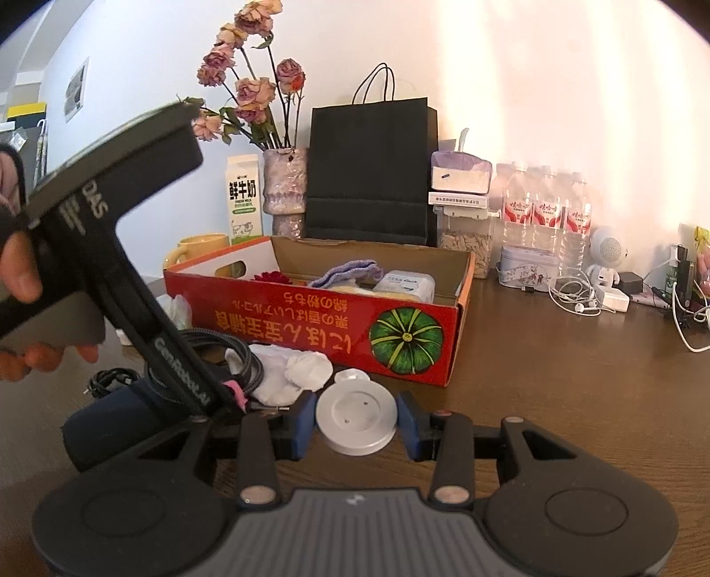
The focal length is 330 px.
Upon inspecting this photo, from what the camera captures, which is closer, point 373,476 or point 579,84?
point 373,476

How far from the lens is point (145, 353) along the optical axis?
11.2 cm

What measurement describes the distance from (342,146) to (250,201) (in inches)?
9.07

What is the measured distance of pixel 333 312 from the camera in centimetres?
27.0

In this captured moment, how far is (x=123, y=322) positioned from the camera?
0.342ft

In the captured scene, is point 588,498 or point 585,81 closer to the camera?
point 588,498

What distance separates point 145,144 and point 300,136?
0.734 meters

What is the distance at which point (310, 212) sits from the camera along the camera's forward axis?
0.666 metres

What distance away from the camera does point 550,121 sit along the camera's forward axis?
491mm

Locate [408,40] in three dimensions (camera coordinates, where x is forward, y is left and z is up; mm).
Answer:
(528, -115, 623)

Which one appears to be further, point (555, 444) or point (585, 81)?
point (585, 81)

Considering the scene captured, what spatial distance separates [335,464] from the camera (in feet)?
0.619

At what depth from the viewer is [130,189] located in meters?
0.094

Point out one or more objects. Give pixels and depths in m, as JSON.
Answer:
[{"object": "white round puck", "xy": [355, 420], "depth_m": 0.141}]

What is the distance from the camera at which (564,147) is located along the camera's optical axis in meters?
0.500

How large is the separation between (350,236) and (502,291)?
1.023 feet

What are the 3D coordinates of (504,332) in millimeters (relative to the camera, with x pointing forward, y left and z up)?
(362, -175, -13)

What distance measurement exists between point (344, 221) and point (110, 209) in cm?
57.7
